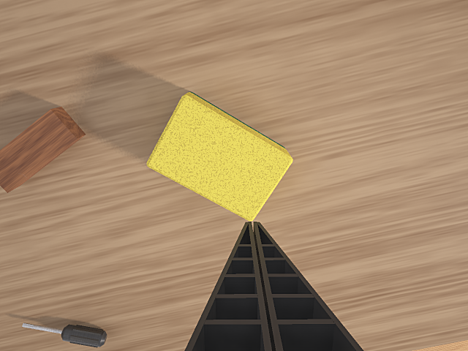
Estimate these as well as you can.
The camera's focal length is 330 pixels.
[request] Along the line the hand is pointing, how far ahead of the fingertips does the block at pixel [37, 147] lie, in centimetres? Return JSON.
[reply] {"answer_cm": 9.4}
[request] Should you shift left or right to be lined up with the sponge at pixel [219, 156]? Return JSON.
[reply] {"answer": "left"}
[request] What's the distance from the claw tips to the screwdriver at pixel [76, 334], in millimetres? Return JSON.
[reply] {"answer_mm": 250}
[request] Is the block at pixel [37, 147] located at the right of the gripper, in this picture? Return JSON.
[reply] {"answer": false}
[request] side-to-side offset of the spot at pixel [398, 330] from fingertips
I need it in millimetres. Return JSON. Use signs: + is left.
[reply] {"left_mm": -162}
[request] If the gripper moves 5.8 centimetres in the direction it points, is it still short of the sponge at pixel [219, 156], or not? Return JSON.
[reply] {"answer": true}
